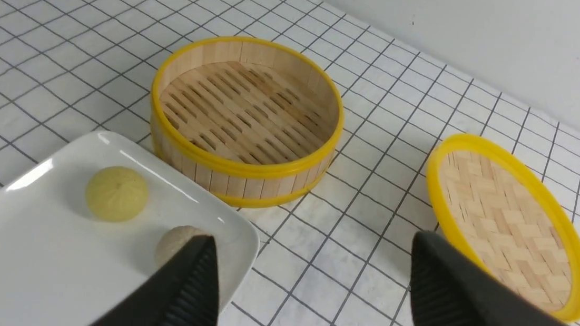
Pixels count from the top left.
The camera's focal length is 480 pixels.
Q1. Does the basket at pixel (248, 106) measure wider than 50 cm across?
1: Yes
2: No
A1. 2

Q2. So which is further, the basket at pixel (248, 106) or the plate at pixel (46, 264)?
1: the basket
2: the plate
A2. 1

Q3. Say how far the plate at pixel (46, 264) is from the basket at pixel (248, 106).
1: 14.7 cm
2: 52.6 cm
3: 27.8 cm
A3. 3

